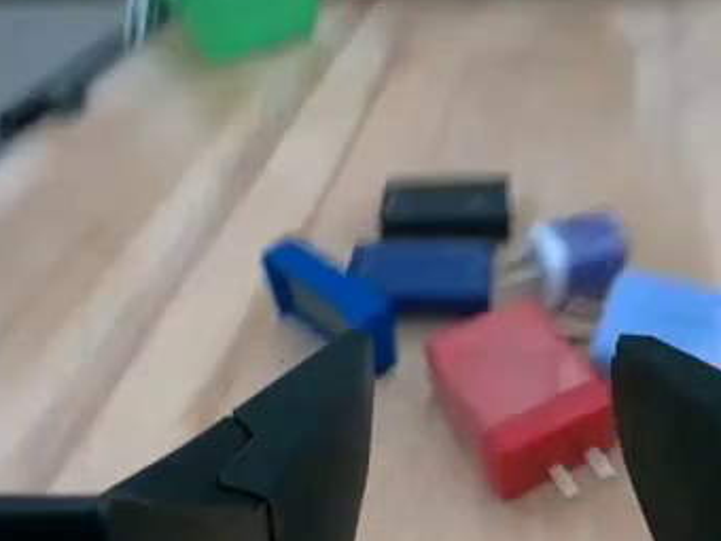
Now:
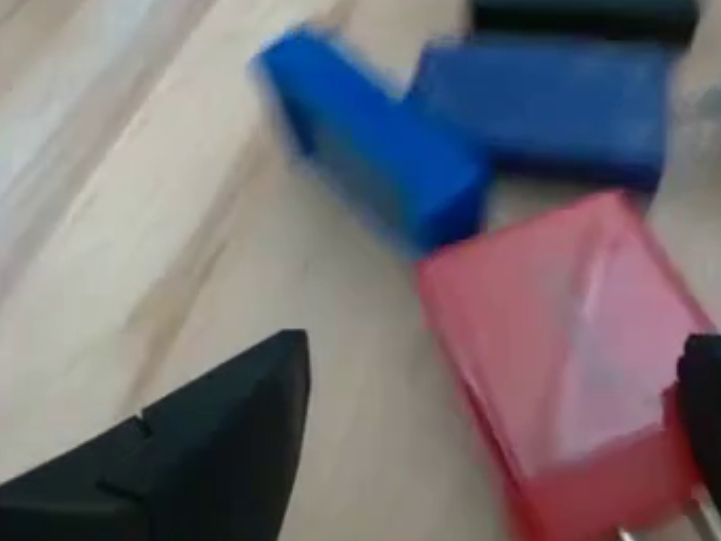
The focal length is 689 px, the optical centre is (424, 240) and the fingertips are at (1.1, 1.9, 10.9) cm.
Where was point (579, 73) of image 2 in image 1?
[444, 253]
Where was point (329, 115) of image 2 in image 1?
[306, 282]
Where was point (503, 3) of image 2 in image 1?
[400, 219]
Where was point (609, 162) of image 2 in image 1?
[463, 297]
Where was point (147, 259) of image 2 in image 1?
[190, 381]
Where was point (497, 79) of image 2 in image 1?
[398, 259]
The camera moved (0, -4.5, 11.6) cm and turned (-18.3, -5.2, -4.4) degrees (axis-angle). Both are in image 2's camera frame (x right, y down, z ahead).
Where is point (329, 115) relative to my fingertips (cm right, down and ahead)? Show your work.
Match in image 1: (306, 282)
Lens distortion: small
Without the rotation = (306, 282) rotated by (18.3, 5.2, 4.4) degrees = (373, 52)
Parallax in y = 52 - 115 = -63 px
Pixels from centre = 52 - 240 = -188 px
Depth = (focal length × move down - pixels from centre × move ahead) / parallax = (689 × (-4.5) - (-188) × 11.6) / (-63) = (-3100.5 - (-2180.8)) / (-63) = -919.7 / (-63) = 14.6 cm
Right of the camera = (x - centre x) × depth / focal length = (329 - 424) × 14.6 / 689 = -2.0 cm
Down from the camera = (y - centre y) × depth / focal length = (115 - 240) × 14.6 / 689 = -2.6 cm
Offset = (right, down, depth) - fingertips = (-2.0, -2.6, 14.6) - (1.1, 1.9, 10.9) = (-3.1, -4.5, 3.7) cm
If I closed now, would that point be between the fingertips? no
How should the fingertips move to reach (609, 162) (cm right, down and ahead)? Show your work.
Match in image 1: (463, 297)
Lens distortion: small
Without the rotation = (463, 297) rotated by (18.3, 5.2, 4.4) degrees = (533, 79)
Parallax in y = 79 - 162 = -83 px
Pixels from centre = 79 - 240 = -161 px
Depth = (focal length × move down - pixels from centre × move ahead) / parallax = (689 × (-4.5) - (-161) × 11.6) / (-83) = (-3100.5 - (-1867.6)) / (-83) = -1232.9 / (-83) = 14.9 cm
Right of the camera = (x - centre x) × depth / focal length = (609 - 424) × 14.9 / 689 = 4.0 cm
Down from the camera = (y - centre y) × depth / focal length = (162 - 240) × 14.9 / 689 = -1.7 cm
Offset = (right, down, depth) - fingertips = (4.0, -1.7, 14.9) - (1.1, 1.9, 10.9) = (2.9, -3.6, 4.0) cm
If I closed now, would that point be between the fingertips? no
